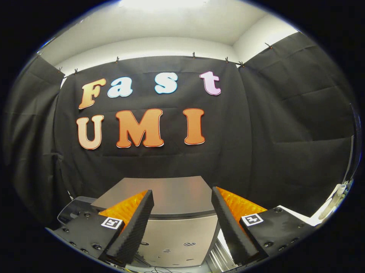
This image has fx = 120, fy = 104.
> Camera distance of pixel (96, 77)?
883 millimetres.
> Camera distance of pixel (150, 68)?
975 millimetres.
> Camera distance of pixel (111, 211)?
78 millimetres.
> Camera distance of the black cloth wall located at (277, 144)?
834 millimetres.
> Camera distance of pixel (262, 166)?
962 millimetres.
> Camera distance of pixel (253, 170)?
1053 millimetres.
